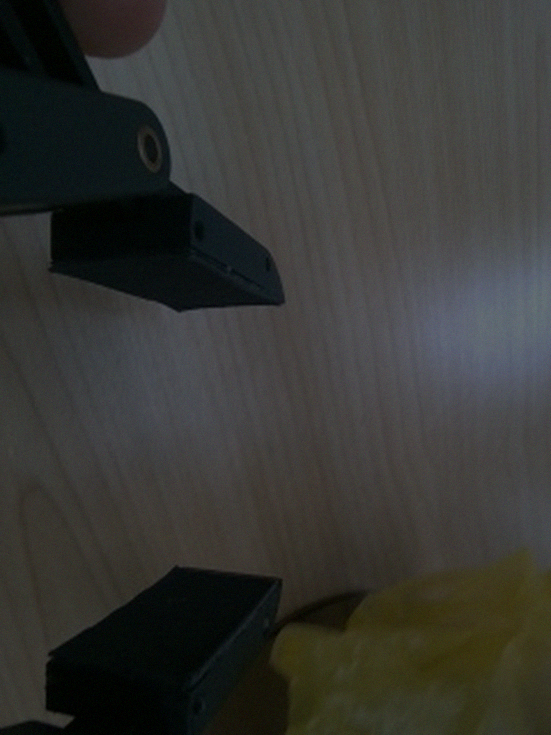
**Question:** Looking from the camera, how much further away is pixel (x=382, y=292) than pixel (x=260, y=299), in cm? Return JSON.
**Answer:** {"estimate_cm": 7.3}

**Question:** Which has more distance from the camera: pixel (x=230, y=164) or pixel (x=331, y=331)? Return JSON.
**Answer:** {"estimate": "pixel (x=331, y=331)"}

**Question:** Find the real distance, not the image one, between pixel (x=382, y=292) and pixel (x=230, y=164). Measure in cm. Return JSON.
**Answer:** {"estimate_cm": 6.5}

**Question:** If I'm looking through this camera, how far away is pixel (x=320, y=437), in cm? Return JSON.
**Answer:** {"estimate_cm": 15.9}

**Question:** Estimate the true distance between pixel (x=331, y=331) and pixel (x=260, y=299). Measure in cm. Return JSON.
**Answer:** {"estimate_cm": 6.6}

